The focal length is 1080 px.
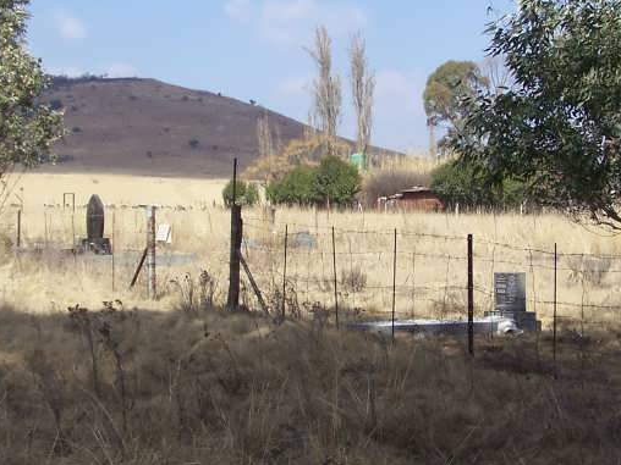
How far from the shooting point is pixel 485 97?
36.7ft

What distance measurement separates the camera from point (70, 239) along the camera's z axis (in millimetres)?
27317

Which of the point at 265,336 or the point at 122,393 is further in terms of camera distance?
the point at 265,336

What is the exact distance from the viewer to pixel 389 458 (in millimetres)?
6617

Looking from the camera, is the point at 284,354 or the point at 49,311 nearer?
the point at 284,354

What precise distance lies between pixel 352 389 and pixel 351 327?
15.0ft

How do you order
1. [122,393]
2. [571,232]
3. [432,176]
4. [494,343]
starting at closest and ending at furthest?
[122,393] → [494,343] → [571,232] → [432,176]

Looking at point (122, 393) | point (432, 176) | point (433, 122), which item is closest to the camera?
point (122, 393)

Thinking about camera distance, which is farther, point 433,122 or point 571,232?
point 433,122

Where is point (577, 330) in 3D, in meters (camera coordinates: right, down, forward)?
(3.66, 1.33, 14.71)

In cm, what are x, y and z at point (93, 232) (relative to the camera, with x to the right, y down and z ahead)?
(-519, -1, 2594)

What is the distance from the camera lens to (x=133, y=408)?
7774 millimetres

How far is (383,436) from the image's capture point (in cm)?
724

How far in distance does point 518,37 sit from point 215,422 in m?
5.35

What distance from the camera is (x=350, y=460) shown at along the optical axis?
20.4ft

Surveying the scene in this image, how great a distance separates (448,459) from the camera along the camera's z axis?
6.61 m

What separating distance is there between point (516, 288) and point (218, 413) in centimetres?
762

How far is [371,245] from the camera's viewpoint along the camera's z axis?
2696 centimetres

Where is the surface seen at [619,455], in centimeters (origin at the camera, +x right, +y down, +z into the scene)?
(182, 132, 638)

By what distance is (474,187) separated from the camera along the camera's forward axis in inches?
503

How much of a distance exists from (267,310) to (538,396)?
595cm

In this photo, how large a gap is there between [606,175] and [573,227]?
631 inches

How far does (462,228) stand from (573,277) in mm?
7127
